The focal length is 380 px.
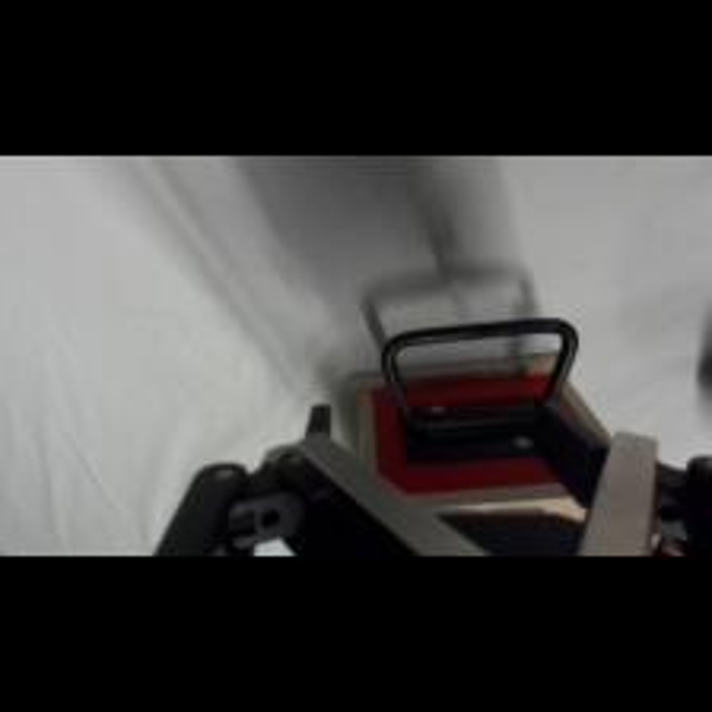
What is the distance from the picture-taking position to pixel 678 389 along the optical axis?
11.16 inches

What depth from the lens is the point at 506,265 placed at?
22.6 centimetres

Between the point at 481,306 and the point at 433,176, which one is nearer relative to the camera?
the point at 433,176

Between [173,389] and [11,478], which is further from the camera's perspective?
[11,478]

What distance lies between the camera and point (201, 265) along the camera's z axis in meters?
0.219

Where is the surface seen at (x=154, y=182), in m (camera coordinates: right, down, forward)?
(-0.103, -0.090, 0.194)

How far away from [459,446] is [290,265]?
0.140 m

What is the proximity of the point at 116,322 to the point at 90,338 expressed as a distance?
0.073 ft

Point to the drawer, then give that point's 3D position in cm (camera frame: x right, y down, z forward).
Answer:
[478, 437], at (6.8, 4.3, 21.7)

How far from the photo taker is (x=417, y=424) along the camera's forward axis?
0.724ft

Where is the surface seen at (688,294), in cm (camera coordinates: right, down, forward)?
(20.7, -4.2, 24.0)

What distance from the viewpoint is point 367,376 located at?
0.865 feet

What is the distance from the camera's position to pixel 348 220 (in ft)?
0.684

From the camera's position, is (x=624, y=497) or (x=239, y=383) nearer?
(x=624, y=497)

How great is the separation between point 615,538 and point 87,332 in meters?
0.278

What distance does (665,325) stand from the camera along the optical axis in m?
0.253

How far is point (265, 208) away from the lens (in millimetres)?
203

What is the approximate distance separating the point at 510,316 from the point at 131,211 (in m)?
0.225
